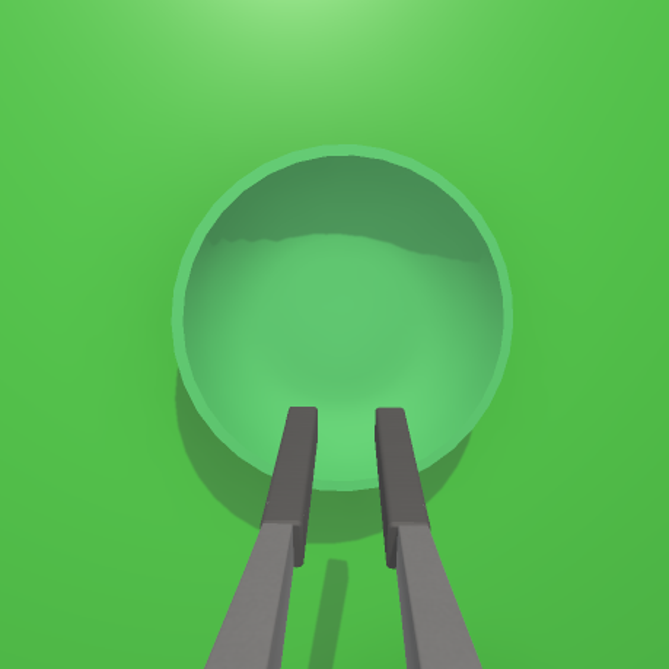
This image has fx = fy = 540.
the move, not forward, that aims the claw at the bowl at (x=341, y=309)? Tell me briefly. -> 0.2 cm left and 1.5 cm up.
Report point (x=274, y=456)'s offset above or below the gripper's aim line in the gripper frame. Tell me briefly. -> You need 2.2 cm down.
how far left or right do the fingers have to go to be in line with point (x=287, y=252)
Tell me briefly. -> Around 1.8 cm left.
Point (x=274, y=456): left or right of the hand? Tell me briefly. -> I'd say left.
